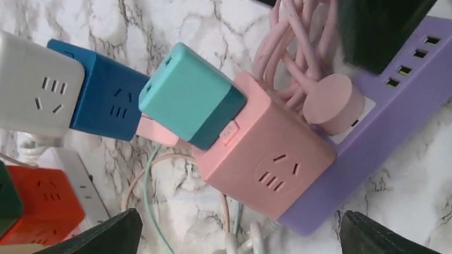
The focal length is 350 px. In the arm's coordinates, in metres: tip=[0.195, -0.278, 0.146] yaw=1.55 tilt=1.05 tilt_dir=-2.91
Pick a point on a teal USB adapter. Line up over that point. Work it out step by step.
Teal USB adapter: pixel (188, 96)
Where the gripper would land: (296, 220)
Error right in the picture ≈ -0.035 m
Error up in the picture ≈ 0.064 m
Picture right, in the arm's axes = (cos(yaw), sin(yaw)) = (cos(1.55), sin(1.55)) = (0.021, 1.000)
Picture up, in the arm's axes = (-sin(yaw), cos(yaw)) = (-1.000, 0.021)
Move = error right · picture right + error up · picture up = -0.035 · (0.021, 1.000) + 0.064 · (-1.000, 0.021) = (-0.065, -0.034) m
Goal = tip + move = (0.195, -0.278) + (-0.065, -0.034) = (0.130, -0.312) m
Length of the move = √((-0.065)² + (-0.034)²) = 0.073 m
Lined up before the move (within 0.02 m)? 0.073 ≥ 0.02, so no
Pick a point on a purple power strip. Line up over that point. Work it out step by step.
Purple power strip: pixel (439, 58)
Where the gripper would land: (296, 220)
Error right in the picture ≈ 0.086 m
Error up in the picture ≈ 0.087 m
Picture right, in the arm's axes = (cos(yaw), sin(yaw)) = (cos(1.55), sin(1.55)) = (0.021, 1.000)
Picture up, in the arm's axes = (-sin(yaw), cos(yaw)) = (-1.000, 0.021)
Move = error right · picture right + error up · picture up = 0.086 · (0.021, 1.000) + 0.087 · (-1.000, 0.021) = (-0.085, 0.088) m
Goal = tip + move = (0.195, -0.278) + (-0.085, 0.088) = (0.110, -0.190) m
Length of the move = √((-0.085)² + 0.088²) = 0.122 m
Lined up before the move (within 0.02 m)? 0.122 ≥ 0.02, so no
